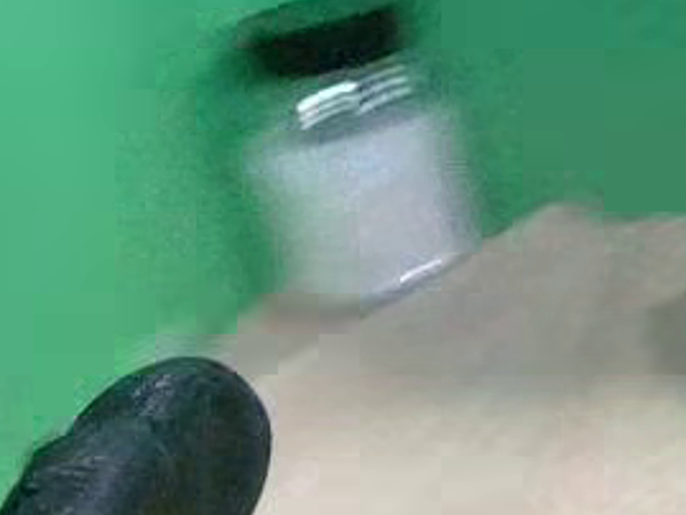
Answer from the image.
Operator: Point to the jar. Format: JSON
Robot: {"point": [350, 159]}
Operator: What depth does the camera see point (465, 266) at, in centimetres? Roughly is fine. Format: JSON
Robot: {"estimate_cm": 56}
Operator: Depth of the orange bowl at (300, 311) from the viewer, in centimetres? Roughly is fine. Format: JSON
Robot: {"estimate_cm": null}
